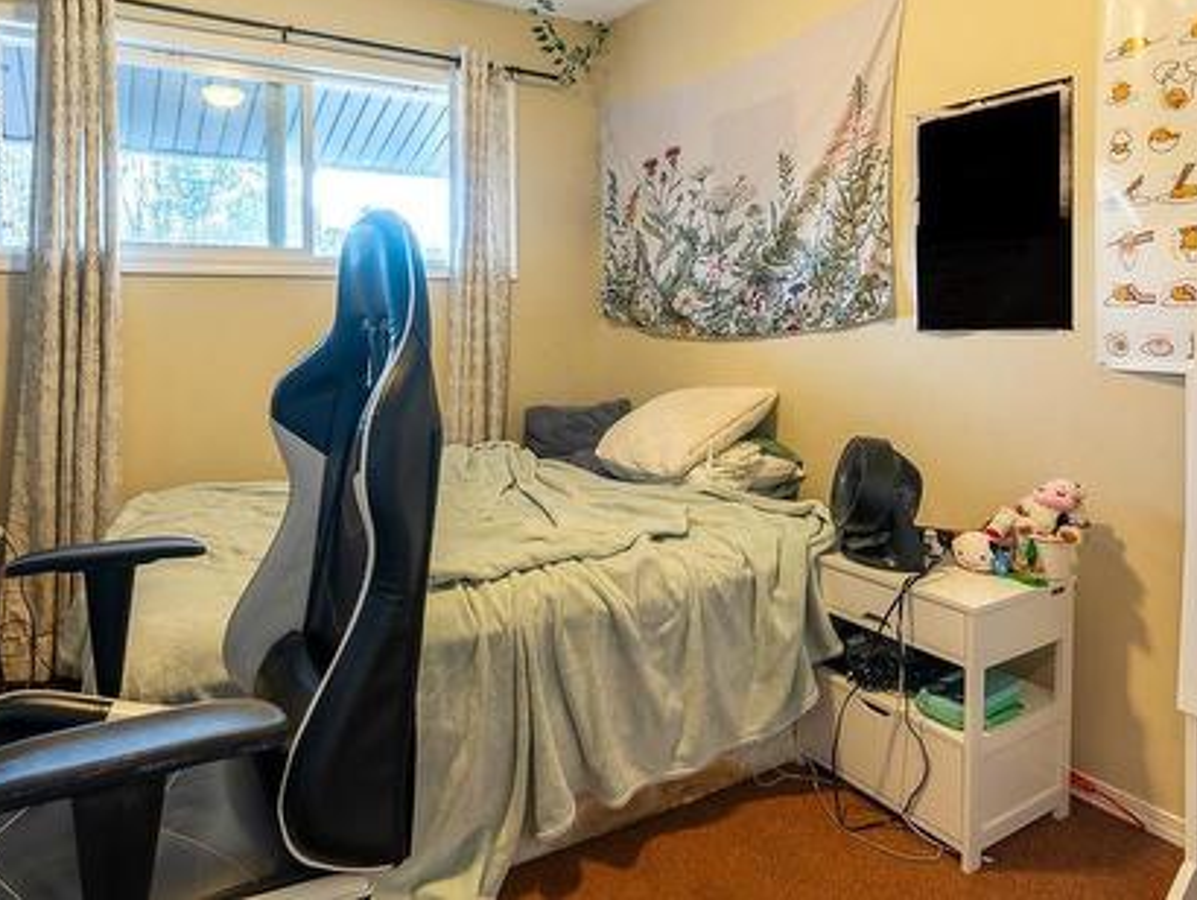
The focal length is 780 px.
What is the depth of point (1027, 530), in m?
1.803
